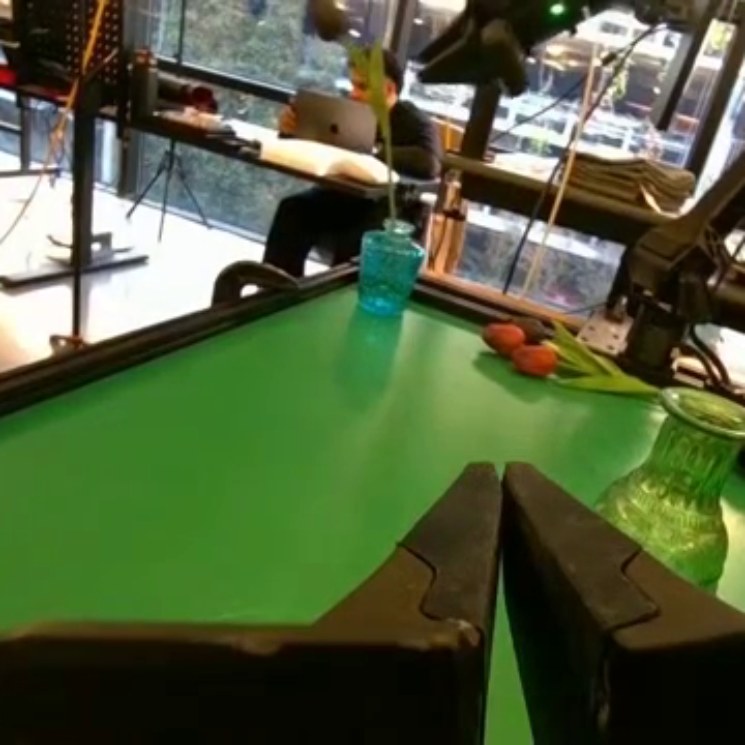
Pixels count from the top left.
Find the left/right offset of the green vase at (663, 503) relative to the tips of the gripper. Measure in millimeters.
right 105
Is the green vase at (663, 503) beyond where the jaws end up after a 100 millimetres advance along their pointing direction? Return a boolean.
true
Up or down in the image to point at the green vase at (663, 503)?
down
